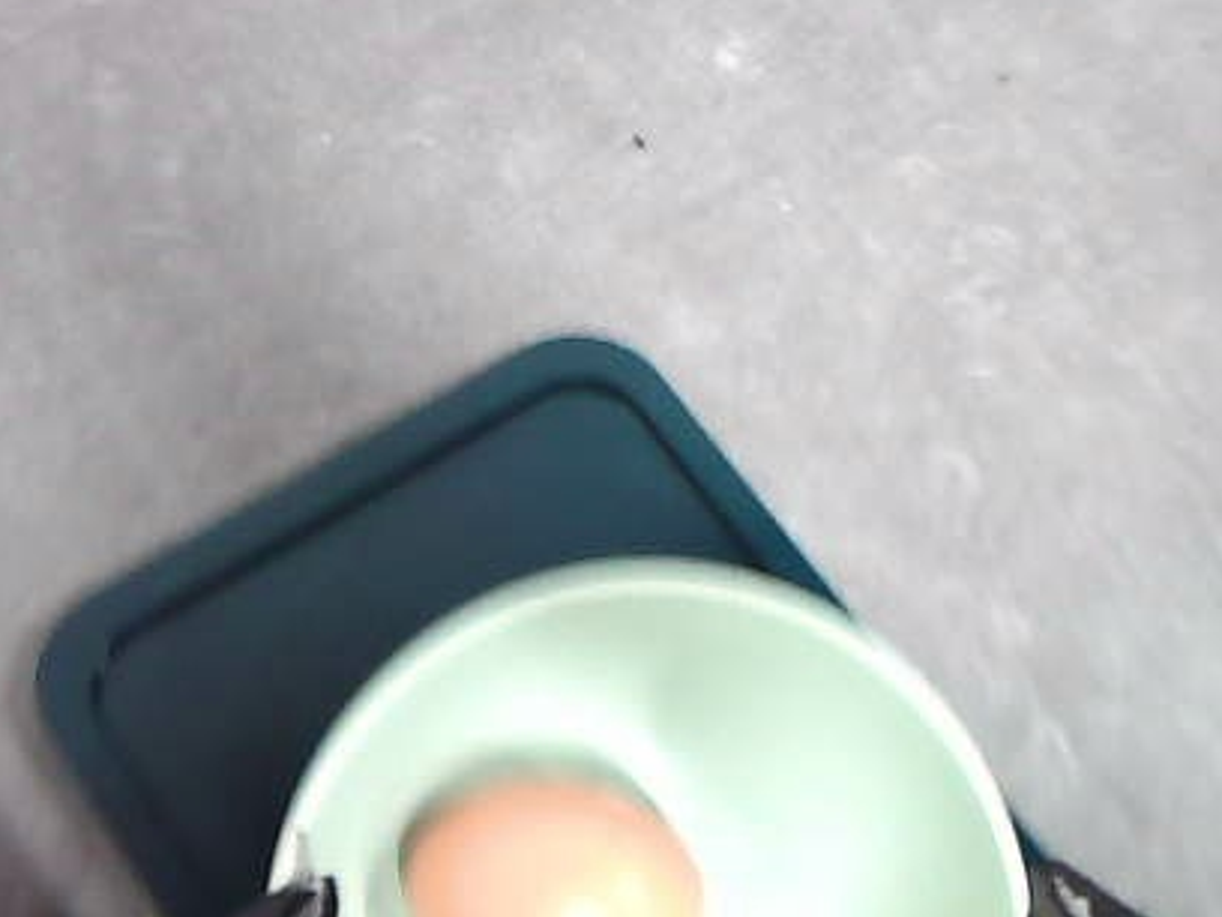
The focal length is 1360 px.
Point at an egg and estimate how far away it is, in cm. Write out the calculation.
Location: (552, 885)
Endpoints: (405, 888), (699, 888)
Size in pixels = 699 − 405 = 294 px
True size ≈ 6.1 cm
Distance from the camera = focal length × true size / size in pixels = 1360 × 6.1 / 294 = 28.2 cm
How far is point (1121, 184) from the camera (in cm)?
38.0
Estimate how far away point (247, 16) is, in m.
0.375
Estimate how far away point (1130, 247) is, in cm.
37.3
